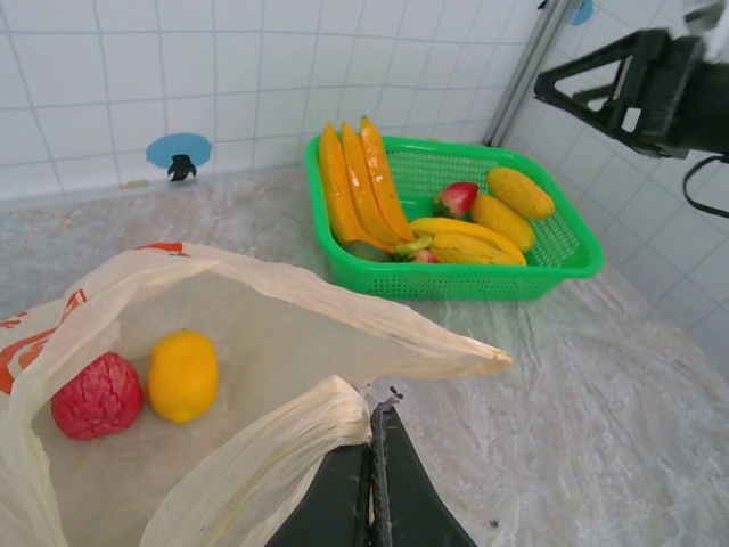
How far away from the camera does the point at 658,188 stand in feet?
2.337

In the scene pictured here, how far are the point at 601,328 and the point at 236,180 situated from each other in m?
0.566

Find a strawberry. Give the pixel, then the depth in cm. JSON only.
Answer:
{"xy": [459, 198], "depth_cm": 66.0}

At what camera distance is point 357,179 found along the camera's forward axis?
0.605m

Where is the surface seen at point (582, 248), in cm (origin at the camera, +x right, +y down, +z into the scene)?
(29.1, -3.5, 59.0)

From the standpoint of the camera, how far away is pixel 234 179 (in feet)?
2.173

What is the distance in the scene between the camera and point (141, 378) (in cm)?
41.0

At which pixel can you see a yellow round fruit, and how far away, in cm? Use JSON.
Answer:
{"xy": [182, 375], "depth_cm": 38.6}

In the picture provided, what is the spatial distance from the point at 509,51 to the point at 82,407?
84.5 cm

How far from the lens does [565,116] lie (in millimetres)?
817

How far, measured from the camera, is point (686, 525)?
45.1cm

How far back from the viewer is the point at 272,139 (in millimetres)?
697

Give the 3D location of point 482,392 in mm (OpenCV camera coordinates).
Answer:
(135, 132, 505)

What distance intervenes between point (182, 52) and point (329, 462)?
602 mm

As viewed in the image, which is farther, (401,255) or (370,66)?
(370,66)

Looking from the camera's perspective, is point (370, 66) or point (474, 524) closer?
point (474, 524)

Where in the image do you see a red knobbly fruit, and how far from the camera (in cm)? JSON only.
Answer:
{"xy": [97, 396], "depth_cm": 34.9}

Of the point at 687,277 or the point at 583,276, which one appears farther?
the point at 687,277

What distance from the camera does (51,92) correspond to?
50.4 cm

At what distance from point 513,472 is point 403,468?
44.3 centimetres
